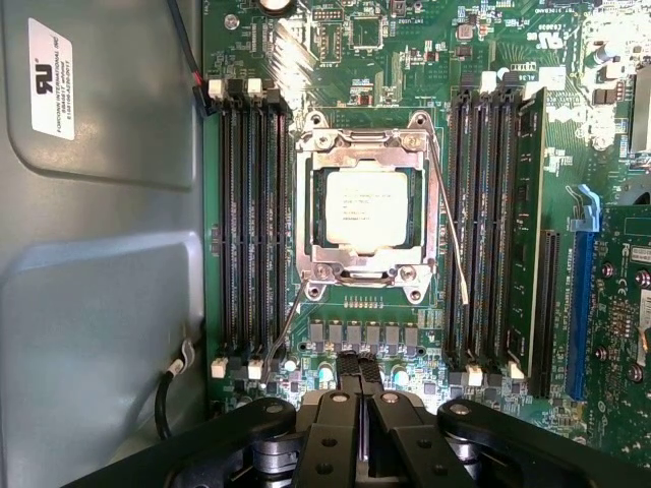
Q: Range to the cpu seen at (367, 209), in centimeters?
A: 21.1 cm
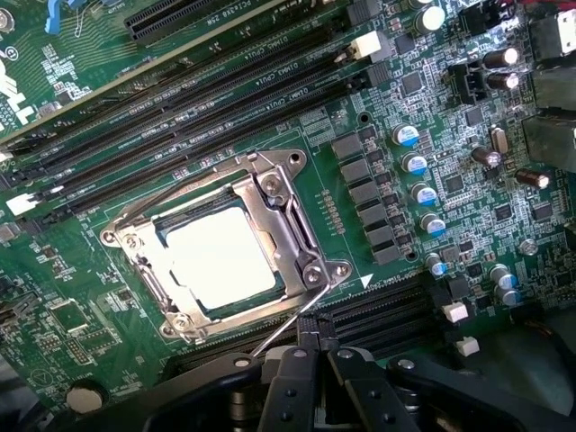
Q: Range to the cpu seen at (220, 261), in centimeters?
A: 15.6 cm
